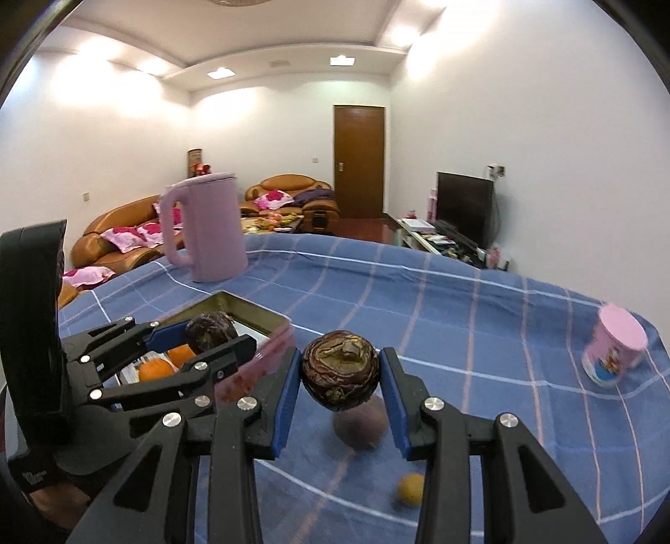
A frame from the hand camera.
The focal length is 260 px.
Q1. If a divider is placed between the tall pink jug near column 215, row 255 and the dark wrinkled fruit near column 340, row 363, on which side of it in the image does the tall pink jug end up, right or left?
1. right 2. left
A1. 2

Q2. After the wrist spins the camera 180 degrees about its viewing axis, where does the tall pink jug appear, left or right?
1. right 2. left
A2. 1

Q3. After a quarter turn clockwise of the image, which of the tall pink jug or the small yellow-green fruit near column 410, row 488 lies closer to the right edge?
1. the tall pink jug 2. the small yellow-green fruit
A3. 1

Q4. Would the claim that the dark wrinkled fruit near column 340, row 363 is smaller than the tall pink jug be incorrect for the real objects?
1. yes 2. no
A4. 2

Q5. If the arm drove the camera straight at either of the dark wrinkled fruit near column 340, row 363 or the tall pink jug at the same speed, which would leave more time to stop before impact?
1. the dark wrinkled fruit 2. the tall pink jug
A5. 2

